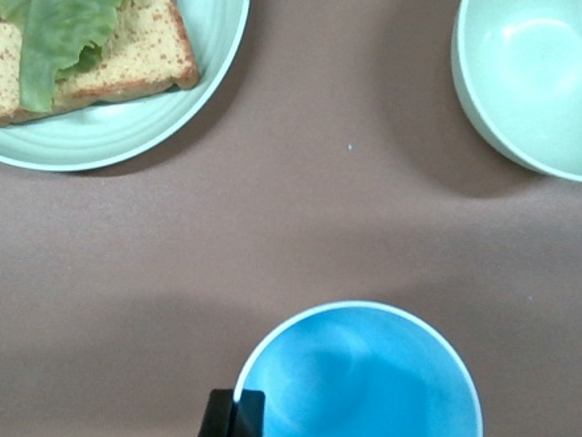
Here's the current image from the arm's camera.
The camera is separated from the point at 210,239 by 0.290 meters.
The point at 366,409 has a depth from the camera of 0.213 meters.
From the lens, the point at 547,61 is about 0.291 meters away.
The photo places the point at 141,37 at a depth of 0.265 meters.
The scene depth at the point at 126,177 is 0.288 meters.
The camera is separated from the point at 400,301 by 0.295 meters.
